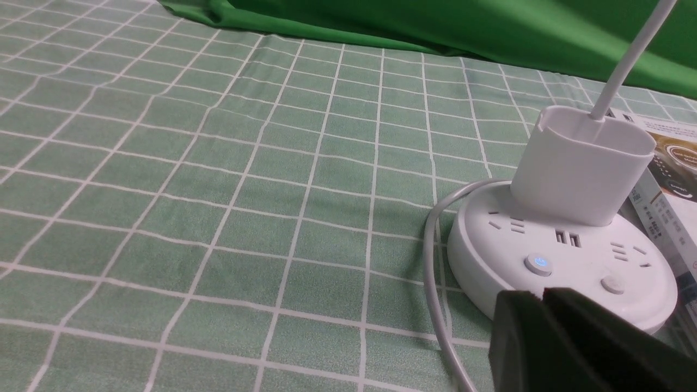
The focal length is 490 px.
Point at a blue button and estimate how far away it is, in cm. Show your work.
Position in the image: (538, 262)
Opposite edges: (525, 258), (551, 271)
Apparent size = √((551 − 525)² + (271 − 258)²) = 29 px
Real size ≈ 1.6 cm
Distance from the camera = focal length × real size ÷ apparent size = 490 × 1.6 ÷ 29 = 27.0 cm
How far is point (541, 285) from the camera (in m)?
0.273
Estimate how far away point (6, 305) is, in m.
0.256
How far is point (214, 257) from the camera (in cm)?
30.0
